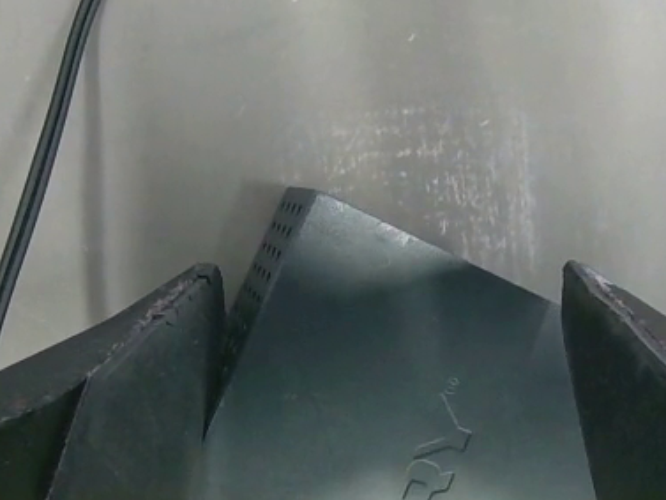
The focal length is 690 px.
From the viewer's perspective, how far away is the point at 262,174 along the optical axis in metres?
0.159

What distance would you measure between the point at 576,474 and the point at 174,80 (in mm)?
123

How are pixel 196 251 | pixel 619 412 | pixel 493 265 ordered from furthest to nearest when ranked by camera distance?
pixel 493 265
pixel 196 251
pixel 619 412

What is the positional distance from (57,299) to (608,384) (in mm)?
110

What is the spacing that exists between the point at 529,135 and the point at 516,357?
0.063m

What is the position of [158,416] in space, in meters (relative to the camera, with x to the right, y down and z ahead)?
(-0.027, 0.025, 0.110)

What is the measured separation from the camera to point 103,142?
149 mm

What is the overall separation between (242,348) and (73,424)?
2.06 inches

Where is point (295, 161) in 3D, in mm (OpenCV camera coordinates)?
(-8, -21, 161)

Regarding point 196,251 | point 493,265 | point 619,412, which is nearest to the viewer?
point 619,412

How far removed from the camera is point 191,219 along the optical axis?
6.13 inches

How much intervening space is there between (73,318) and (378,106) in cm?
8.3

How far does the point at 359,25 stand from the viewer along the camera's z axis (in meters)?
0.161

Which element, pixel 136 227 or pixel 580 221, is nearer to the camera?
pixel 136 227

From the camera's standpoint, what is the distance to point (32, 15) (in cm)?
14.2

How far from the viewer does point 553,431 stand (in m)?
0.149

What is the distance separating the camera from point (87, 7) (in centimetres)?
14.3

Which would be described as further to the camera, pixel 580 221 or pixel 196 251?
pixel 580 221

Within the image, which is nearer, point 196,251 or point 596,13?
point 196,251

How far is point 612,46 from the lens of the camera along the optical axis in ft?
0.593

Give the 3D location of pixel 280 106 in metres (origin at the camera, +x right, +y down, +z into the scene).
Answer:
(-0.012, -0.033, 0.158)

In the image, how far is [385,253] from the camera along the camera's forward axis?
0.450 feet

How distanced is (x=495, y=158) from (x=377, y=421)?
0.246ft
